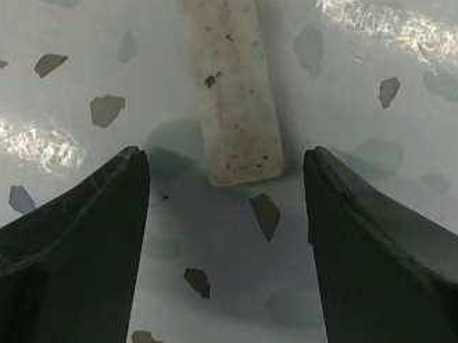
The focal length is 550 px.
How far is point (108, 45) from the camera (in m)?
0.153
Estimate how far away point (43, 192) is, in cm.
15.9
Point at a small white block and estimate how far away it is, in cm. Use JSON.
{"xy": [215, 4], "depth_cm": 13.8}
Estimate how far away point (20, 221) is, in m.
0.095
